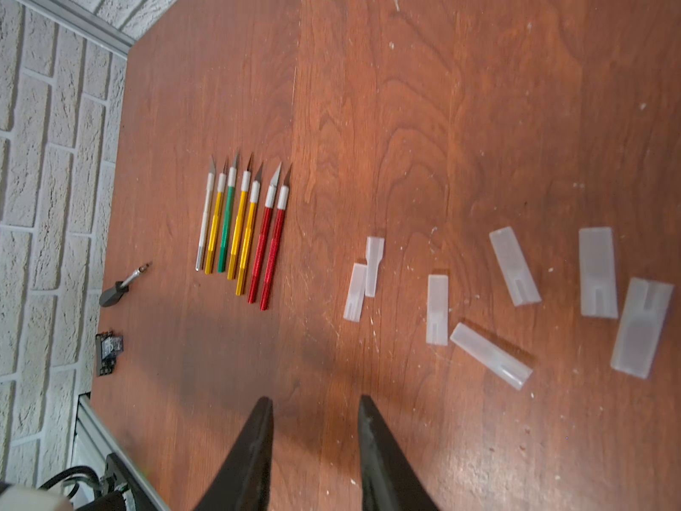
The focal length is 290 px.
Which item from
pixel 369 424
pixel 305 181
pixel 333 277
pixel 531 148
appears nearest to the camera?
pixel 369 424

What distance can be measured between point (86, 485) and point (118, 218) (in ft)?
1.399

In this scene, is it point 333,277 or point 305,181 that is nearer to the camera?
point 333,277

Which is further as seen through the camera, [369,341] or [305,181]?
[305,181]

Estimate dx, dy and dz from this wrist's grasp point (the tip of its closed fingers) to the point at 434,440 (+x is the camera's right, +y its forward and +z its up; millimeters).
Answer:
(66, 93, -60)

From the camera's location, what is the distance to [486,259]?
7.12 inches

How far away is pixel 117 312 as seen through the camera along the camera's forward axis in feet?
1.594

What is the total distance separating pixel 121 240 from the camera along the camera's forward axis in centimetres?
50.3

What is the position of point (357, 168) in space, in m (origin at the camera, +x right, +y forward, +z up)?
(0.013, 0.234, 0.066)

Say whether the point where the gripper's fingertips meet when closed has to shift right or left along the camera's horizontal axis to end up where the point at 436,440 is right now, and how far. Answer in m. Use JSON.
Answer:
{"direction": "right", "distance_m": 0.067}

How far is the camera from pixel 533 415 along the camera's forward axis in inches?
6.47

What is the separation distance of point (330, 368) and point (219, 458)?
7.24 inches

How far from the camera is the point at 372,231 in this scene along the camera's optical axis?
0.223 metres

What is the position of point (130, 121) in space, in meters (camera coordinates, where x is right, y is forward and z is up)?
(-0.416, 0.526, 0.247)

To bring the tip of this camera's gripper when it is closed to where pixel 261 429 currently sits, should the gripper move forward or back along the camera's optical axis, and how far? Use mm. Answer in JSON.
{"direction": "back", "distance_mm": 23}

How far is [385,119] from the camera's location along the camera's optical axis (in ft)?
0.735

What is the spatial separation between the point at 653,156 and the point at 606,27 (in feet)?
0.224

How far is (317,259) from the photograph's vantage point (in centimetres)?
25.0

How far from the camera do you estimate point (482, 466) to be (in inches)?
6.88

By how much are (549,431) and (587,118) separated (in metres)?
0.153

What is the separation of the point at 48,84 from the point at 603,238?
2.735 ft

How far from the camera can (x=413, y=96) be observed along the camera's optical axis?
0.699ft

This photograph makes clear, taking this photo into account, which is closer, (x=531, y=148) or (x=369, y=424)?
(x=369, y=424)

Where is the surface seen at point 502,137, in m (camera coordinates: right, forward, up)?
(0.097, 0.181, 0.066)

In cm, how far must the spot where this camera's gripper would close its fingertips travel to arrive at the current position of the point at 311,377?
15.7

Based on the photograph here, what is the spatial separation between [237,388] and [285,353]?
0.081 meters

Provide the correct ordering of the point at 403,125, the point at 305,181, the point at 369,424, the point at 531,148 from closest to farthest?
1. the point at 369,424
2. the point at 531,148
3. the point at 403,125
4. the point at 305,181
